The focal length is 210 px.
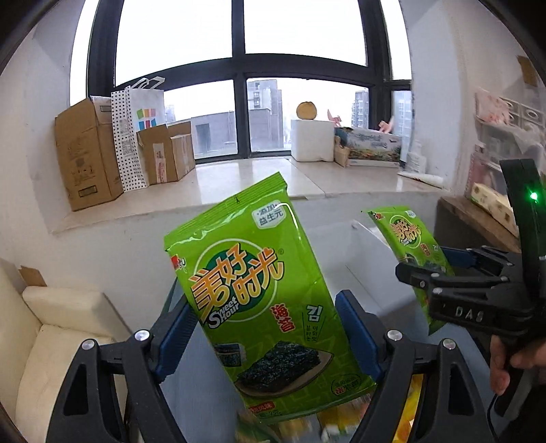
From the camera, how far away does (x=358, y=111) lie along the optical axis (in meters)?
0.916

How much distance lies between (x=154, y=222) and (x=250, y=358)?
0.474 m

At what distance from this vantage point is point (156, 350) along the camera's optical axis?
0.218ft

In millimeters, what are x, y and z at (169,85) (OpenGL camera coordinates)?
(-464, 702, -707)

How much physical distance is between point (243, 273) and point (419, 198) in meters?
0.690

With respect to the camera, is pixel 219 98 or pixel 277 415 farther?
pixel 219 98

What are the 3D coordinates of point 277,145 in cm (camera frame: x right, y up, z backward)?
(4.1, 45.0, -98.1)

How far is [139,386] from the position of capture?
4.6cm

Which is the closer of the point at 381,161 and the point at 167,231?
the point at 167,231

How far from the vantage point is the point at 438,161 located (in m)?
0.584

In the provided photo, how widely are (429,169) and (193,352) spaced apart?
3.206ft

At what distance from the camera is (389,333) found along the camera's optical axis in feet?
0.237

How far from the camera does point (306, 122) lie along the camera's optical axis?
0.736m

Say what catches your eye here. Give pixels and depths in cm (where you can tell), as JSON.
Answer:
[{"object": "cream sofa", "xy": [51, 323]}, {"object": "green seaweed snack packet", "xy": [263, 300], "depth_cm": 10.0}, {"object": "white box", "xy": [312, 139], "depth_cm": 77.6}, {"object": "wooden table", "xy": [478, 218]}]

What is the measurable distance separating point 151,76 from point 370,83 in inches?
43.32

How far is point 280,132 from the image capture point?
37.26 inches

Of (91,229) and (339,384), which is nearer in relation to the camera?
(339,384)

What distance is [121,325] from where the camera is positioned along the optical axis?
2.044ft
